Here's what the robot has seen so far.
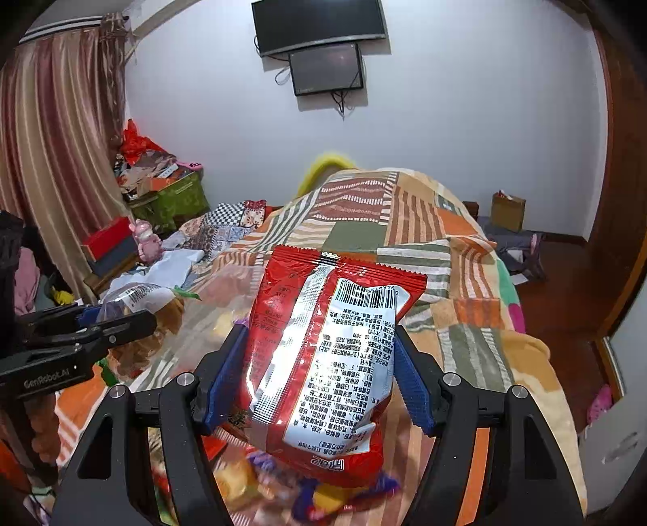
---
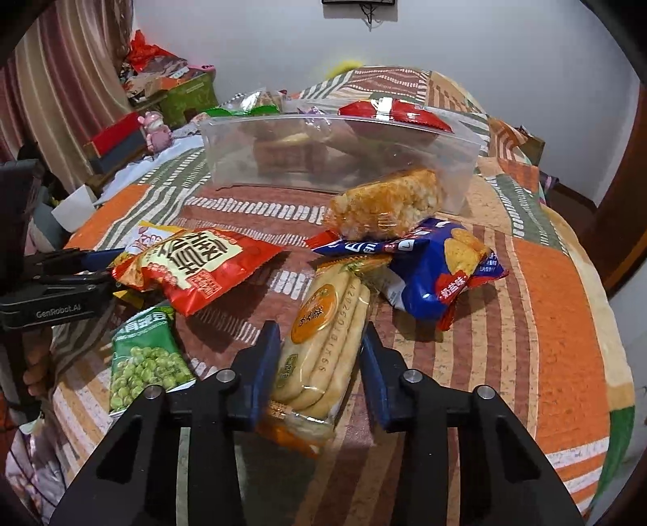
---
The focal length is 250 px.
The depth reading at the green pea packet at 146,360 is 0.104 m.
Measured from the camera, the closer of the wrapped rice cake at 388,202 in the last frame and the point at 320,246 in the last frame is the wrapped rice cake at 388,202 in the last frame.
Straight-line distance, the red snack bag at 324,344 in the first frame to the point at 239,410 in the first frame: 0.046 m.
